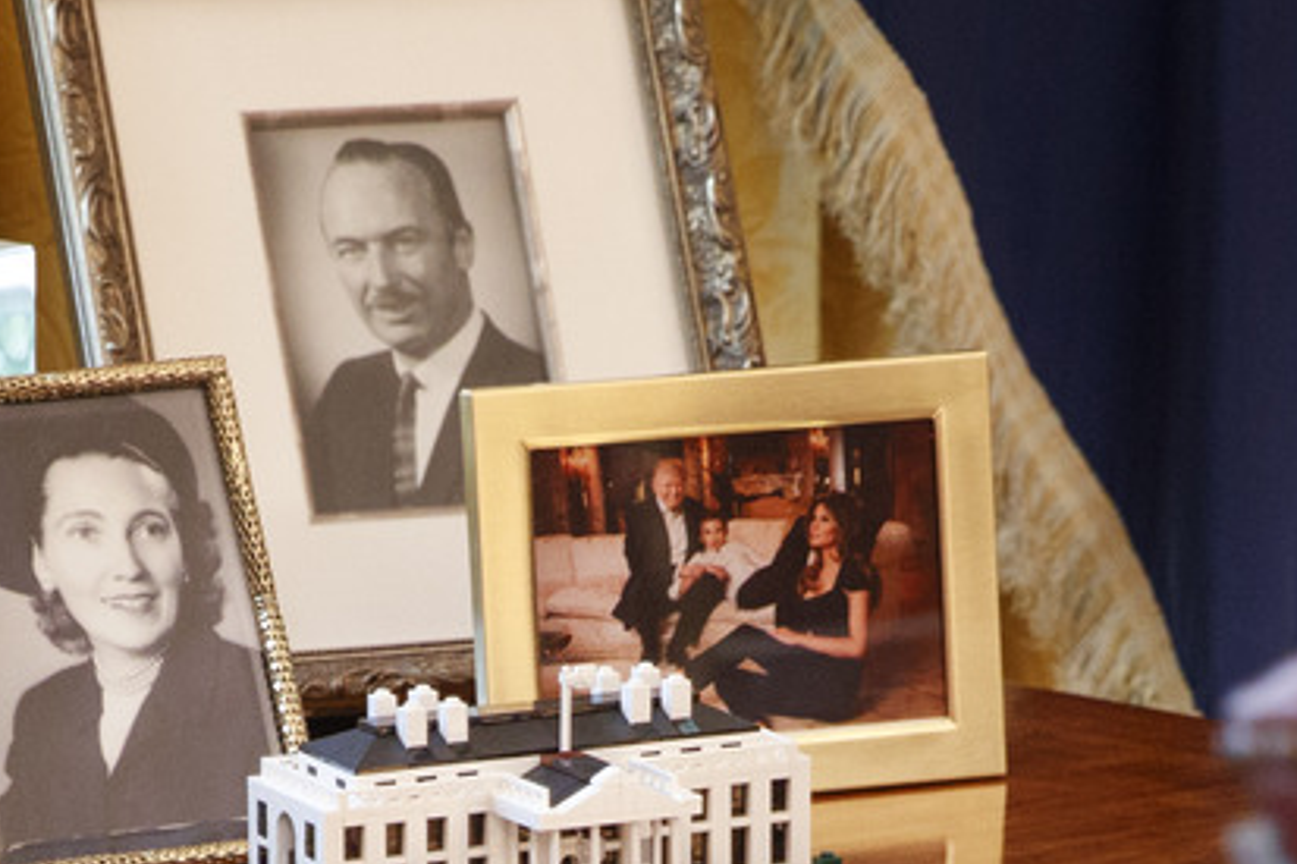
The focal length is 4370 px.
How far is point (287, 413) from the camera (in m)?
1.758
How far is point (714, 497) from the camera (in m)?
1.641
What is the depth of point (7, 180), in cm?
194.1
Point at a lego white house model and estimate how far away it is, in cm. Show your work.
Pixel: (526, 818)
Edge pixels: (249, 843), (808, 793)
Span in pixels = √((808 - 249)² + (843 - 793)²) = 561 px
Actual span ≈ 18.5 cm
Depth = focal length · actual span / span in pixels = 4370 · 18.5 / 561 = 144.1 cm
